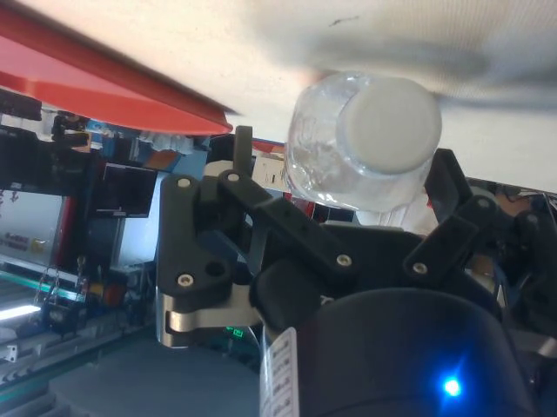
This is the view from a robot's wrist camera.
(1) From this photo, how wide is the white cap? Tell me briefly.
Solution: Close to 32 millimetres.
